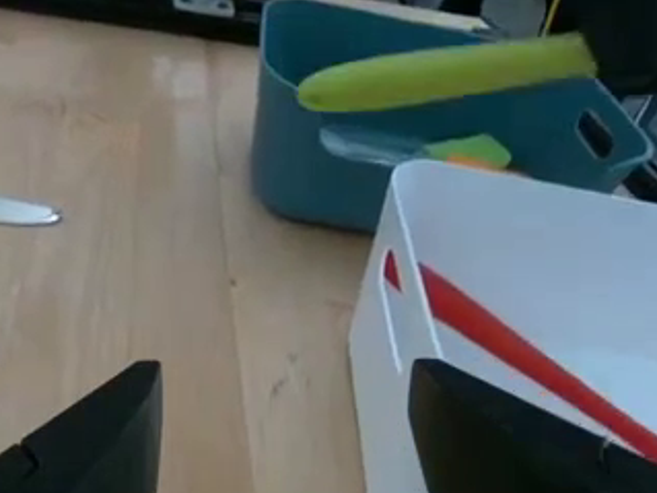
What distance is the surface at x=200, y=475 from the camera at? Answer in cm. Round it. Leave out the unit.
23
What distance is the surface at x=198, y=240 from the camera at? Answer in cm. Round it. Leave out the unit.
33
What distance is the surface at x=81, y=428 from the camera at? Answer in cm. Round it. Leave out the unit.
7
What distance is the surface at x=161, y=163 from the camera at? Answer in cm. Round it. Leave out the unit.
38
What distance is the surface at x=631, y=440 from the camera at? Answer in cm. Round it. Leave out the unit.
28
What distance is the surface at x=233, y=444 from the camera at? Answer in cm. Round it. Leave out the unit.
24
